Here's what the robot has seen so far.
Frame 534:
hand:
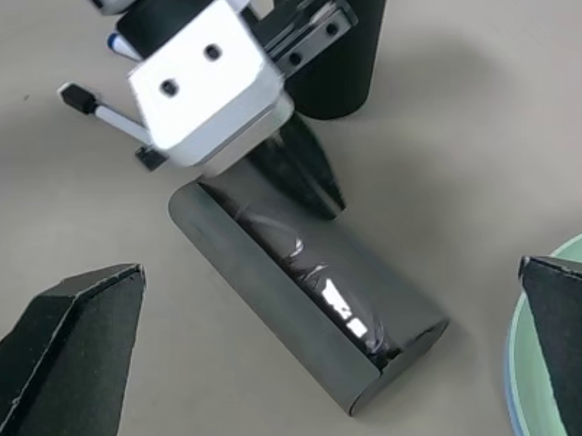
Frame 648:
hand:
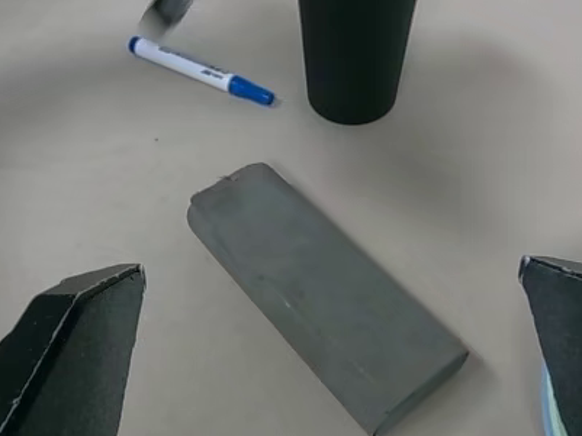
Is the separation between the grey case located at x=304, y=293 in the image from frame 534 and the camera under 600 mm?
yes
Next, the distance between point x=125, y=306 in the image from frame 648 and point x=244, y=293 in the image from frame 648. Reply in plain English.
Around 208 mm, point to point.
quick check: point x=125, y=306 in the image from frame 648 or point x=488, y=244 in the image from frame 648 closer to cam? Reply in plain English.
Closer: point x=125, y=306 in the image from frame 648
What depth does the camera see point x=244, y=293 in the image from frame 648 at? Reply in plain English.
I'd say 303 mm.
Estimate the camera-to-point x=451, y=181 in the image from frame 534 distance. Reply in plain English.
Point x=451, y=181 in the image from frame 534 sits about 351 mm away.
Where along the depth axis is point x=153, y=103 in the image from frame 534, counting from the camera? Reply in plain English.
About 198 mm from the camera.
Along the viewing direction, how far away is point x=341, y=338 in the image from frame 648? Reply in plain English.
Depth: 257 mm.
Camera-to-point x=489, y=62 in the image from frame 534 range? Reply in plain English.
Maybe 418 mm.
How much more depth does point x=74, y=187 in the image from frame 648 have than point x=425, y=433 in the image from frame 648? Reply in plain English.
by 102 mm
